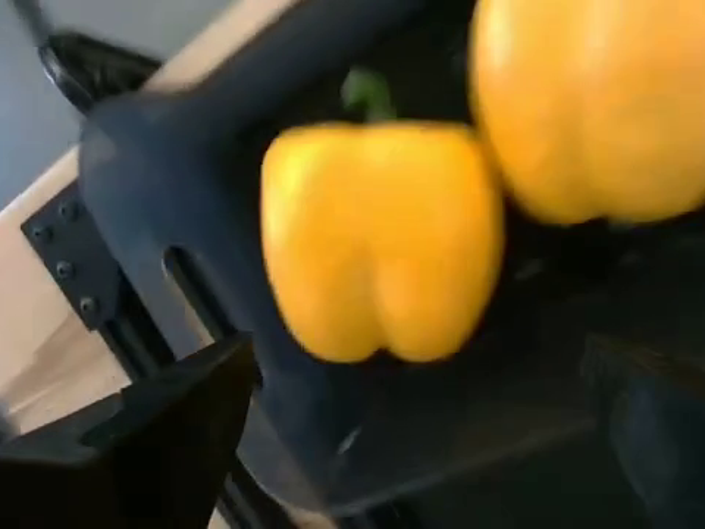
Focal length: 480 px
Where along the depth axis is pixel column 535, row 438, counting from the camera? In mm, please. ~212 millimetres
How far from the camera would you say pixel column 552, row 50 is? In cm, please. ~12.2 centimetres
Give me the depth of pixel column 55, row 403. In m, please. ~0.295 metres
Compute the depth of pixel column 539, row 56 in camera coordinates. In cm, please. ~12.4 centimetres
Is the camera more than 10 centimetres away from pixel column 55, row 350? Yes
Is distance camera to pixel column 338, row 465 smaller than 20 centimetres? No
